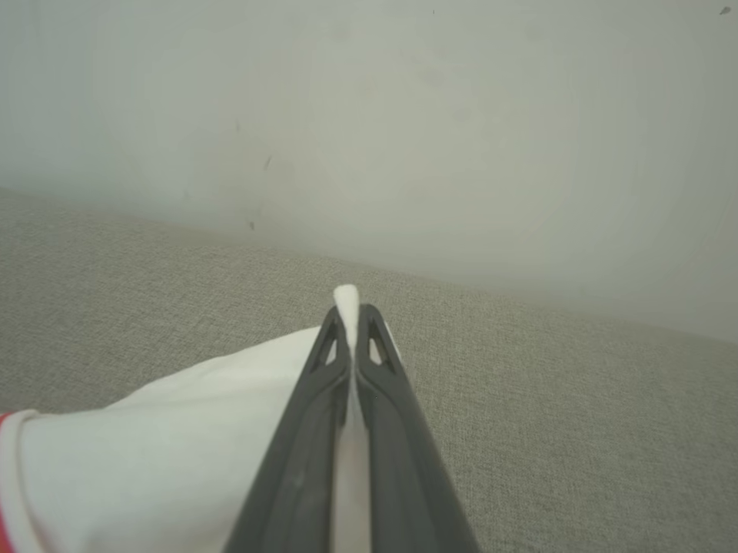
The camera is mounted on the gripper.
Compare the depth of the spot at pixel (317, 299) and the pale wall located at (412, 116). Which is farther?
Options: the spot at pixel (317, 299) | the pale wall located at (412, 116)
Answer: the pale wall located at (412, 116)
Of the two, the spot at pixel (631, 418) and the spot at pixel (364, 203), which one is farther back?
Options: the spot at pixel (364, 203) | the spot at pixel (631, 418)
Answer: the spot at pixel (364, 203)
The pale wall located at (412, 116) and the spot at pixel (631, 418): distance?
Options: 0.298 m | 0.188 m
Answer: 0.298 m
